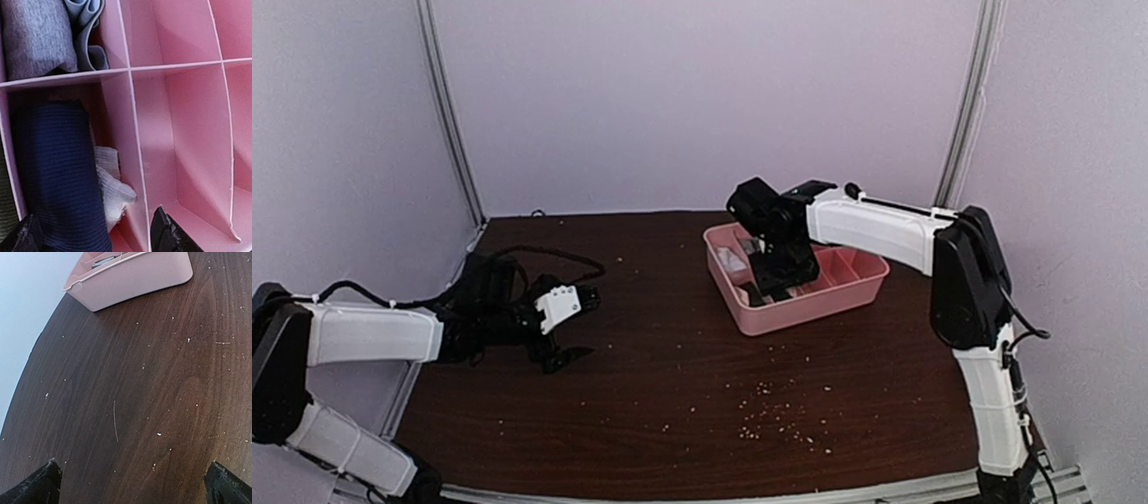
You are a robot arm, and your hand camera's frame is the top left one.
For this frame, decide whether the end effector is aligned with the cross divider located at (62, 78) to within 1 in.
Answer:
no
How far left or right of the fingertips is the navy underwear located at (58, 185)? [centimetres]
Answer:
Maybe 1.8 cm to the left.
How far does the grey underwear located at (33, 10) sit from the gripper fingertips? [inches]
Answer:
4.2 in away.
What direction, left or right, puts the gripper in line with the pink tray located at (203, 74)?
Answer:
Right!
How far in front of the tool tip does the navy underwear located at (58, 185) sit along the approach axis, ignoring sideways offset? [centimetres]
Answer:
About 2.1 cm.
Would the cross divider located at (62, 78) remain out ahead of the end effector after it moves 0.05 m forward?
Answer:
no
